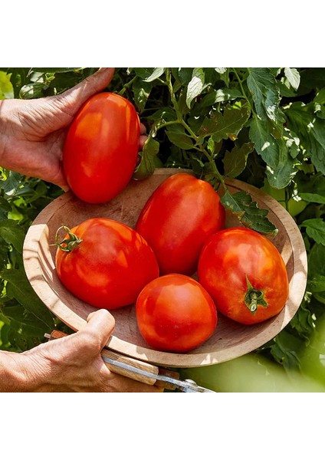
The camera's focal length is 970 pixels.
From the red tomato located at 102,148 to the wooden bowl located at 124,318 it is 16.8cm.
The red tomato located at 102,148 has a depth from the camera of 95.2cm.
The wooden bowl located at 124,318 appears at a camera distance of 95.6cm.
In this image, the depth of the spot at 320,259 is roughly 100.8cm.
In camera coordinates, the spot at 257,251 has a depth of 90.2cm.
